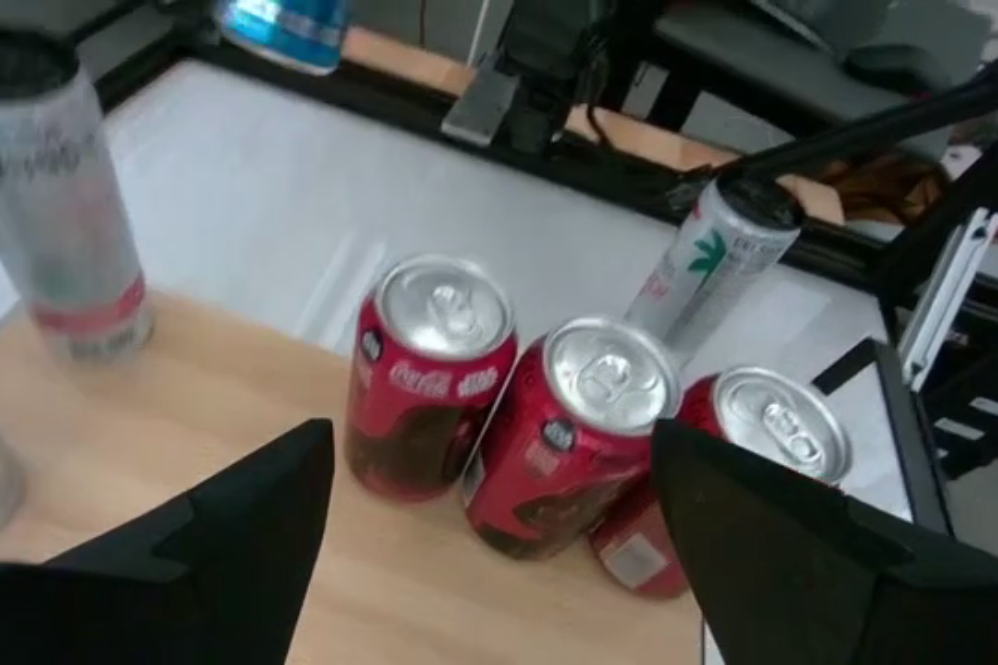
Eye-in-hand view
Quick one: lateral offset from the jaws to the red cans near column 549, row 435?
3.1 cm right
Find the depth of the red cans near column 549, row 435.
21.5 cm
